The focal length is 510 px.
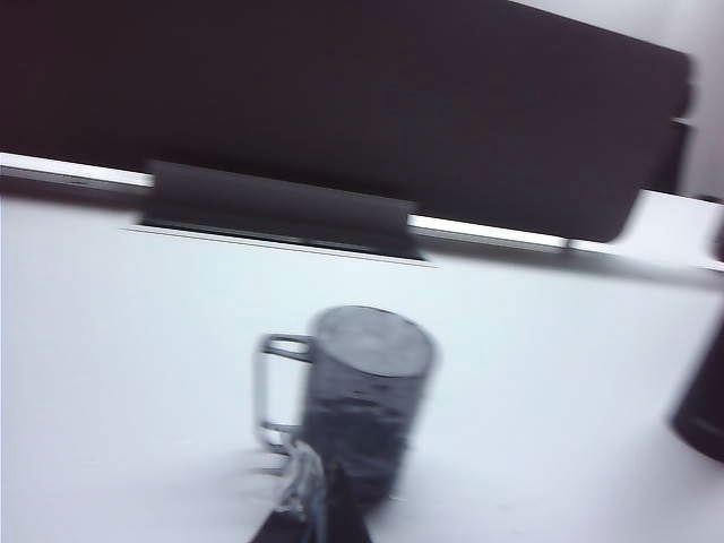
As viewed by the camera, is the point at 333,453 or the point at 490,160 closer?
the point at 333,453

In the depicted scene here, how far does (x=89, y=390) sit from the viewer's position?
35.0cm

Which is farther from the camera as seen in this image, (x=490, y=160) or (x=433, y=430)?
(x=490, y=160)

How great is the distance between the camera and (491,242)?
2.779 ft

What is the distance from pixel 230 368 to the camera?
1.325 ft

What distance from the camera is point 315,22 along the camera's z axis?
655 millimetres

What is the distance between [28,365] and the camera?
0.36 meters

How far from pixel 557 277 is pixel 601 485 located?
1.417 ft

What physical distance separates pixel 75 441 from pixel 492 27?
0.68 metres

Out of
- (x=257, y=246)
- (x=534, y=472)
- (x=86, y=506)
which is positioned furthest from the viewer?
(x=257, y=246)

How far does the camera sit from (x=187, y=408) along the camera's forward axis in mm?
354

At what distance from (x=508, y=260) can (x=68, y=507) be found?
25.67 inches

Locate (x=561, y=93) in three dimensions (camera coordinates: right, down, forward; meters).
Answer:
(0.281, -0.265, 0.762)

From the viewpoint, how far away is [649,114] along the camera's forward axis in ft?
2.65

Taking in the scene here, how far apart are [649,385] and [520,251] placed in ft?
1.13

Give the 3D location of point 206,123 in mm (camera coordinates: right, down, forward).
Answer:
(-219, -198, 684)

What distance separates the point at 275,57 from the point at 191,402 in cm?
47.7

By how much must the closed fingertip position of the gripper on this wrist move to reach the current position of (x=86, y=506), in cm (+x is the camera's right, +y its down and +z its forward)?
(-14.1, 8.5, 17.7)

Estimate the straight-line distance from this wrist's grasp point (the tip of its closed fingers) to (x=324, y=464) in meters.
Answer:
0.22

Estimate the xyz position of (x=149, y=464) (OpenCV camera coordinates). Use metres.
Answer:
(-0.131, 0.113, 0.305)

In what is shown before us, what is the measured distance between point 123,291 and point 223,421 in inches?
7.68

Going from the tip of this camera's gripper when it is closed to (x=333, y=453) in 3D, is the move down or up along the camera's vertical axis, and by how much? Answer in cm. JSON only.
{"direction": "down", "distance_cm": 6.6}

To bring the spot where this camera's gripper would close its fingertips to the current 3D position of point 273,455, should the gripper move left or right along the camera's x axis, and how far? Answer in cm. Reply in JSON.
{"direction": "left", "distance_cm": 5.4}

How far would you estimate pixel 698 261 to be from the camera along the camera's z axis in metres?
1.03

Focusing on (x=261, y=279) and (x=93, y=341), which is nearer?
(x=93, y=341)

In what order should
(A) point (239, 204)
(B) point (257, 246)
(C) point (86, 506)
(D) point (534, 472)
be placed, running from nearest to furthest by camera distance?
(C) point (86, 506)
(D) point (534, 472)
(B) point (257, 246)
(A) point (239, 204)

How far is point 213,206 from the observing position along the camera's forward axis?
697 mm
